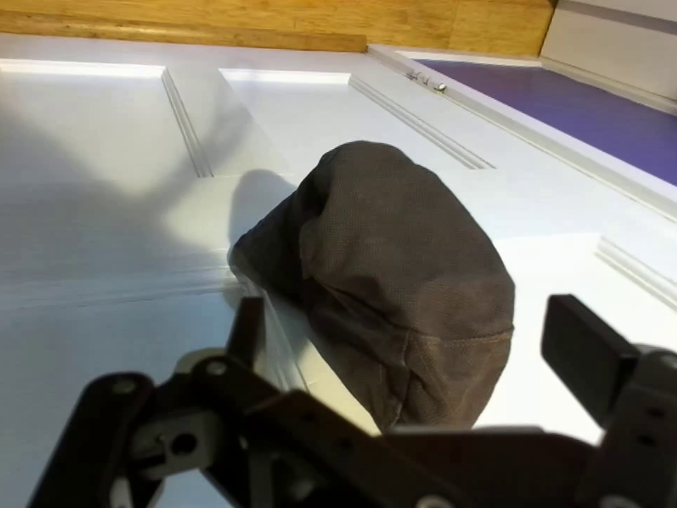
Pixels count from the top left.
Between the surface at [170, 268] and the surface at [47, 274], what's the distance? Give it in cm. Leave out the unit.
9.1

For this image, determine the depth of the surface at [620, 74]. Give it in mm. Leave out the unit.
1289

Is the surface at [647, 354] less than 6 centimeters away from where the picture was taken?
No.

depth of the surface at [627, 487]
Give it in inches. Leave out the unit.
2.9

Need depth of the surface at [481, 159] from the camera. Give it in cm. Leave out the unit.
74.4

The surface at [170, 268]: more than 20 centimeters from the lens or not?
Yes.

